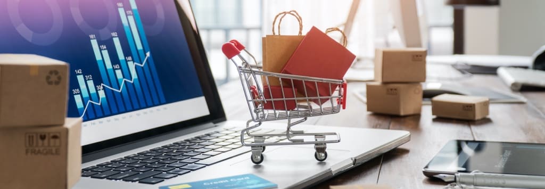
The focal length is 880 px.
Prompt: Can you estimate how long the cardboard box seen at 460,107 is? (in metres) Leave out the unit.
Response: 0.075

Prompt: Compute the depth of the laptop keyboard in camera coordinates. (in metres) Leave out the unit.
Response: 0.823

Prompt: Find the depth of the brown paper bag seen at 279,49. (in metres) Leave out the unit.
Response: 0.797

Prompt: What distance separates the cardboard box seen at 460,107 from the camera? (in metres) Leave out the unit.
Response: 1.164

